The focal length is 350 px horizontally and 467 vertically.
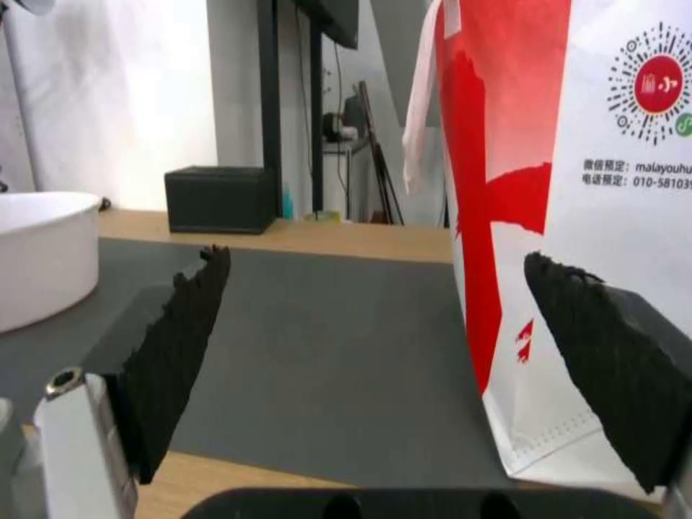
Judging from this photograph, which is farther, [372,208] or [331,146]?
[372,208]

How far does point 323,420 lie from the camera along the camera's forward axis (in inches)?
12.16

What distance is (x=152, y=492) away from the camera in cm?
24.6

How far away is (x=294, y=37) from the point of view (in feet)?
4.445

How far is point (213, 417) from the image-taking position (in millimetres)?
309

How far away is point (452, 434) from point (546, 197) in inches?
6.72

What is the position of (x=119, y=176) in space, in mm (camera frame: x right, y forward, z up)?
(-605, 916, 161)

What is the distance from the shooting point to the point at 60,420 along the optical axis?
2.63 inches

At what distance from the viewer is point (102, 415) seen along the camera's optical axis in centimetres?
7.3

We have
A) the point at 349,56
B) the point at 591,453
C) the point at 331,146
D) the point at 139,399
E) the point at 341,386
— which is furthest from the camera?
the point at 349,56

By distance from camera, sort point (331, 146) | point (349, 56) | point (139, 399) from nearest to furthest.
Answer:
1. point (139, 399)
2. point (331, 146)
3. point (349, 56)

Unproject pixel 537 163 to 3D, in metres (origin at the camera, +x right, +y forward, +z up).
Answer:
(0.113, 0.208, 0.042)

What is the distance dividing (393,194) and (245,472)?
277.5 cm

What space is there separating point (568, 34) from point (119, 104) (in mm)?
998

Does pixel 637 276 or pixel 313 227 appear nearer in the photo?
pixel 637 276

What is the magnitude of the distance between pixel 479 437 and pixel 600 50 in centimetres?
22.9

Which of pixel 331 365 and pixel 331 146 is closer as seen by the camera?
pixel 331 365

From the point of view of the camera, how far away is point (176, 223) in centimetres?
74.4

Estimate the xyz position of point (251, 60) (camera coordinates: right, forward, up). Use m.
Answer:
(-0.282, 1.016, 0.434)

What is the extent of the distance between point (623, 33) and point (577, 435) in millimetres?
183

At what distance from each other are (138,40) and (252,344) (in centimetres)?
75.0

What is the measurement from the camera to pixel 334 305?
48.8cm

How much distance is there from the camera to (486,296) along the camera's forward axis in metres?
0.239
